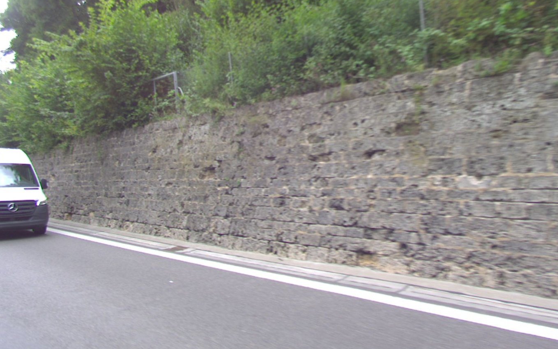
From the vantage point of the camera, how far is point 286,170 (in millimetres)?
8034

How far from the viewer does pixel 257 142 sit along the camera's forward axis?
350 inches

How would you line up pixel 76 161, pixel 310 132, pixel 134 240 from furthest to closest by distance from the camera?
1. pixel 76 161
2. pixel 134 240
3. pixel 310 132

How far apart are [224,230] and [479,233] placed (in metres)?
5.26

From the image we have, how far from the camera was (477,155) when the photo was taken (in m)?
5.57

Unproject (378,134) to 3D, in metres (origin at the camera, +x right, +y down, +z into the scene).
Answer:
(1.66, -0.64, 6.75)

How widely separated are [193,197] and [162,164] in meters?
2.06

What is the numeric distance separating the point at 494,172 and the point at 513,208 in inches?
20.8

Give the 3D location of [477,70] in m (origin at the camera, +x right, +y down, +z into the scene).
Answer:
(2.92, -1.49, 5.88)

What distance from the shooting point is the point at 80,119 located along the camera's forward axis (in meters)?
17.3

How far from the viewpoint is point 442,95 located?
6139 millimetres

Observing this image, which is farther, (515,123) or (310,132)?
(310,132)

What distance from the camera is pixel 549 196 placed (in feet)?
15.8

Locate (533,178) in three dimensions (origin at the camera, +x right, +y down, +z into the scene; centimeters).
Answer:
(318, 5, 497)

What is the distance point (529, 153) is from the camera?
5081 mm

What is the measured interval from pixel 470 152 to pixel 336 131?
8.16ft

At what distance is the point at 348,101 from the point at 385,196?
1.98m

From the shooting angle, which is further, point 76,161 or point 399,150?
point 76,161

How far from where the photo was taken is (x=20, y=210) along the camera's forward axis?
43.0 feet

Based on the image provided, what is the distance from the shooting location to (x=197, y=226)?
9620mm

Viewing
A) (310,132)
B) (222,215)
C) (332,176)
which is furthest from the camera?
(222,215)

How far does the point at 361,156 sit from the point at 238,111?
12.5 feet

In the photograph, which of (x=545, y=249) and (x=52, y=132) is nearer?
(x=545, y=249)
